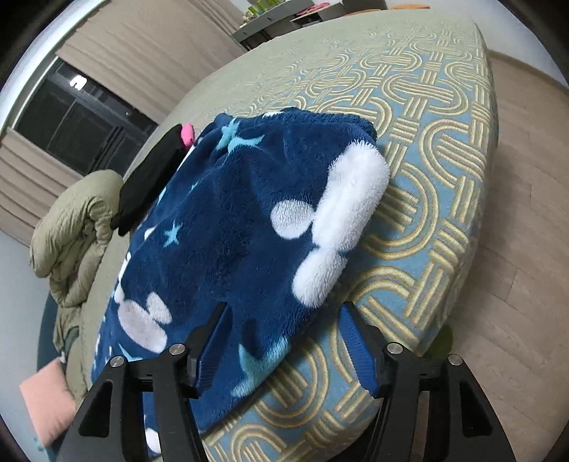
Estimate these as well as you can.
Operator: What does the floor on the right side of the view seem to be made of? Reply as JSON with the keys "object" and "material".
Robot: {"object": "floor", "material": "wood or wood-look planks"}
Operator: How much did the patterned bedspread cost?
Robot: I can't tell its price from what I see.
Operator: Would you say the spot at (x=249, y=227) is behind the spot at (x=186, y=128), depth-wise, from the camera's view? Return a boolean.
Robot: False
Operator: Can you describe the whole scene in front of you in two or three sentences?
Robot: I'm looking at a bed in a room, covered with a blue-grey and tan patterned spread, with a dark blue fuzzy cloth with white and light blue shapes lying across it. A bunched olive-green cover, a black item and a bit of bright pink are further up the bed, and there are pleated curtains by a dark window behind. My black gripper fingers reach in from the bottom edge, and a wood-look floor is visible on the right.
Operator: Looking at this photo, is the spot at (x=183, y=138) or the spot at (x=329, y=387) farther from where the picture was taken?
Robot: The spot at (x=183, y=138).
